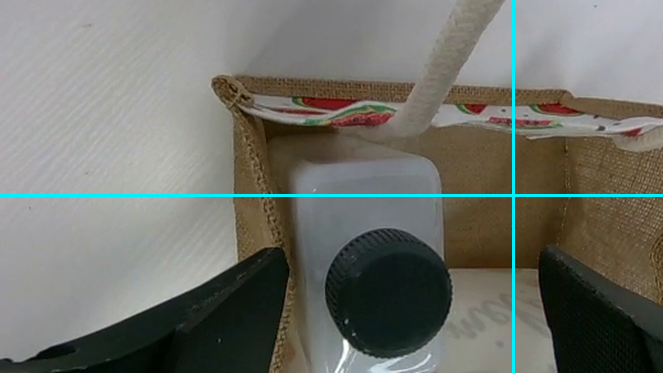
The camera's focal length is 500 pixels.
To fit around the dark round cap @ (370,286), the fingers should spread 1.4 inches.
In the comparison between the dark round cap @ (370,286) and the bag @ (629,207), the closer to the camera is the dark round cap.
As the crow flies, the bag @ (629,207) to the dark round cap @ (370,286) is 6.7 inches.
